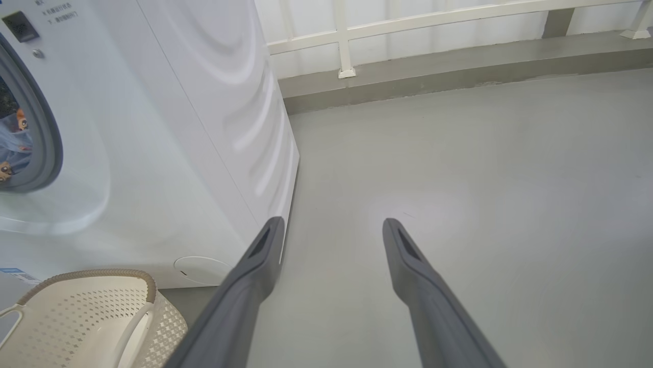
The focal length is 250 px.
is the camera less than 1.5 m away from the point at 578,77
Yes.
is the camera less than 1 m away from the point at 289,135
Yes.
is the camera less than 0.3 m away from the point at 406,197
No.
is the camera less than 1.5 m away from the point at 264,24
Yes.
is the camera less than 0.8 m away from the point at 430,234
Yes.
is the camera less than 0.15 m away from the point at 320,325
No.
